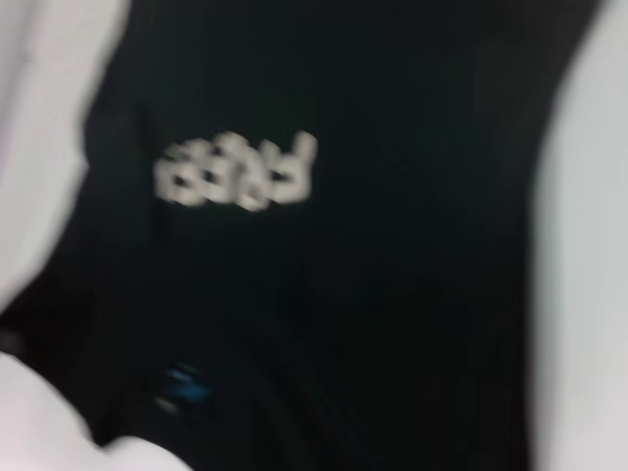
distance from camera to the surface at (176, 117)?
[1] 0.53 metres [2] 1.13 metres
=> [1]
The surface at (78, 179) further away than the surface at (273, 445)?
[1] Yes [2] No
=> [1]
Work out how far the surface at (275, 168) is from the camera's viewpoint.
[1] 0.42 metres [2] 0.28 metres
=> [1]
